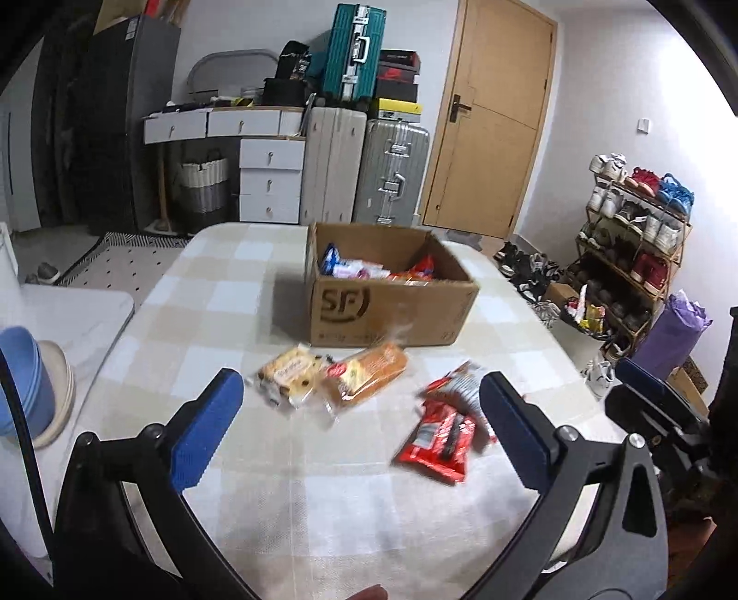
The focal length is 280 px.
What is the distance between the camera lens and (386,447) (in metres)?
0.255

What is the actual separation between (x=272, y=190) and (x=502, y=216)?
2.255m

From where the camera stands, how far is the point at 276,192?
164.2 centimetres

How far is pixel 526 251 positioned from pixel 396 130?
189.0 centimetres

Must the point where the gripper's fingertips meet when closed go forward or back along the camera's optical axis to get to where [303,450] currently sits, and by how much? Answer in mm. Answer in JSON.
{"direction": "forward", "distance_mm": 108}

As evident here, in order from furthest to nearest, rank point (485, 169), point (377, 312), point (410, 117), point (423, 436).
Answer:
1. point (485, 169)
2. point (410, 117)
3. point (377, 312)
4. point (423, 436)

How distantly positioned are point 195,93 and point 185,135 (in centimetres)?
54.6

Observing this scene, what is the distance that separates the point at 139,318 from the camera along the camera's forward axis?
12.99 inches

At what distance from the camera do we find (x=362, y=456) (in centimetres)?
24.3

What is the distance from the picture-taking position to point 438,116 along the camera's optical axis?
200.8 cm

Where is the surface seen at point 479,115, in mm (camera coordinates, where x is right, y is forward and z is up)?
(1020, 2015, 1545)

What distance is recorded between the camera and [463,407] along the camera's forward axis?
27.7 cm

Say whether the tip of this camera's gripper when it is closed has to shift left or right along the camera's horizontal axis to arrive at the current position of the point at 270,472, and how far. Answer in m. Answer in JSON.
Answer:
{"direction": "left", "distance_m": 0.086}

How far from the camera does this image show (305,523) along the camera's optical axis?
0.577ft

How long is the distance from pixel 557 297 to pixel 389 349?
67.09 inches

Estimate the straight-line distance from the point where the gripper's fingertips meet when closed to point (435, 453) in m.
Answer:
0.170

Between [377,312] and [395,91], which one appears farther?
[395,91]

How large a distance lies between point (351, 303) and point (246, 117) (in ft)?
5.063

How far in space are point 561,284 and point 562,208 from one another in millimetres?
994

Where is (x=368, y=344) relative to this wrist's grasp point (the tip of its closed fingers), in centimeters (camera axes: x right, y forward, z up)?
(0.6, 24.0, -3.7)

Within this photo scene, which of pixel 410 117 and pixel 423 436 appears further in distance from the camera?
pixel 410 117

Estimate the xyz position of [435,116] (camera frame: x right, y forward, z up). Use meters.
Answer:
(0.594, 2.005, 1.449)

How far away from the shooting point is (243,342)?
1.119 feet

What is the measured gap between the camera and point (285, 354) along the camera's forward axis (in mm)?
318

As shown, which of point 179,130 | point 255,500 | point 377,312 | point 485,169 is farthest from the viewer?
point 485,169

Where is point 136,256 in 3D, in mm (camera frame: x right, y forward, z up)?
(-1498, 1412, 217)

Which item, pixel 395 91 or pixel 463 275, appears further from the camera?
pixel 395 91
